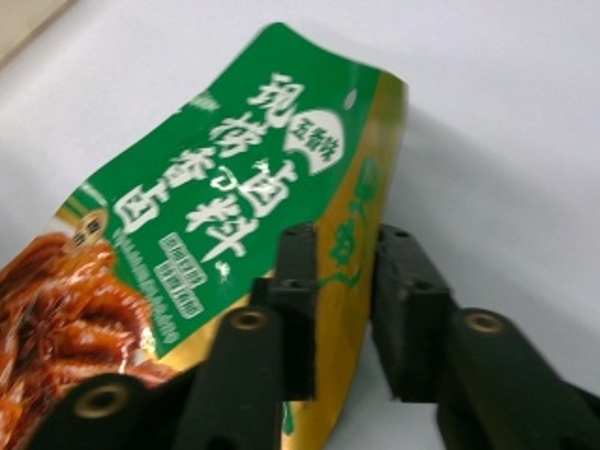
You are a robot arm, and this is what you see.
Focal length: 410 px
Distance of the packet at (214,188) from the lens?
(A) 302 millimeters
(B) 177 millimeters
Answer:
(B)
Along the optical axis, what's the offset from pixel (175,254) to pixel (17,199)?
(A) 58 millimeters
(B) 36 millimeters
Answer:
(A)
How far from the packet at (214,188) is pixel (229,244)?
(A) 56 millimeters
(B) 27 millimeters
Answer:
(B)
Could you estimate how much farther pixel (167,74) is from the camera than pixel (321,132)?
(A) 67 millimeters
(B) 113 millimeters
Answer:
(A)
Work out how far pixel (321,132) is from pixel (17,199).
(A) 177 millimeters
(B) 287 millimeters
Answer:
(A)
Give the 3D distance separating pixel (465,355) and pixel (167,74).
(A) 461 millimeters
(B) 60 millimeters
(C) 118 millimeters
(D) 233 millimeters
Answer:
(D)
